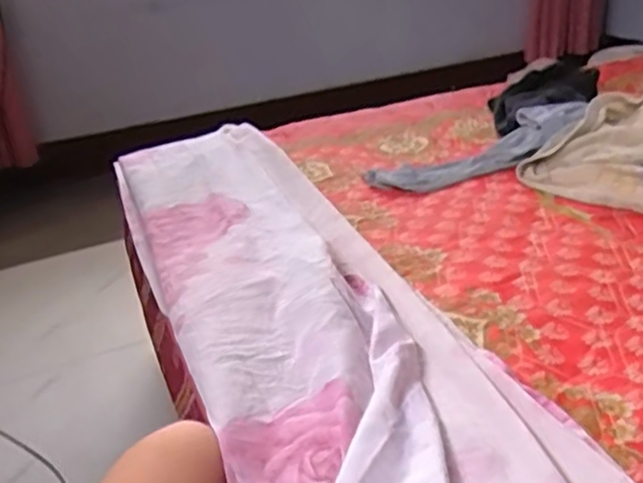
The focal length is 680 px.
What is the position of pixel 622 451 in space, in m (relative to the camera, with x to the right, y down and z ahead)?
(0.283, 0.197, 0.642)

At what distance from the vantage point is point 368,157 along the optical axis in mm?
1396

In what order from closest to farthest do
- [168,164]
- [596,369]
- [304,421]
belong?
1. [304,421]
2. [596,369]
3. [168,164]

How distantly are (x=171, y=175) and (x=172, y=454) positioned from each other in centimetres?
79.9

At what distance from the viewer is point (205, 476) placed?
0.613 m

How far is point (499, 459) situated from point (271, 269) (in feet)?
1.320

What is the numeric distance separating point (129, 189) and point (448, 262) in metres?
0.654

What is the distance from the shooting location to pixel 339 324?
763 millimetres

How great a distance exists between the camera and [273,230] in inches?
40.94

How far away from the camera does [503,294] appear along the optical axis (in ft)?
2.904

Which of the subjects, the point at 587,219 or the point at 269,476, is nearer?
the point at 269,476

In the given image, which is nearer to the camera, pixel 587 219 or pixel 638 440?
pixel 638 440

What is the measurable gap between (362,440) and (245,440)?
0.377 ft

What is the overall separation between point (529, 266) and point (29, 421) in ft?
3.856

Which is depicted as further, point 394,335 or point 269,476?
point 394,335

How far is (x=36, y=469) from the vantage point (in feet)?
4.634

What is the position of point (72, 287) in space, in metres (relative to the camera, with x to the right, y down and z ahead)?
(-0.730, 0.136, 2.002)

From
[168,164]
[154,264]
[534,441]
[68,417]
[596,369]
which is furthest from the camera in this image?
[68,417]

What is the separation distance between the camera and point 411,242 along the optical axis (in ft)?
3.458

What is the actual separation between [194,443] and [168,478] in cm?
3.7

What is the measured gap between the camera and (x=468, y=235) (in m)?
1.044

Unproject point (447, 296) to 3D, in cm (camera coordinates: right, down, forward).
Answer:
(16.5, 7.1, 89.4)

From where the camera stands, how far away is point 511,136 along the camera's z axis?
1.340m
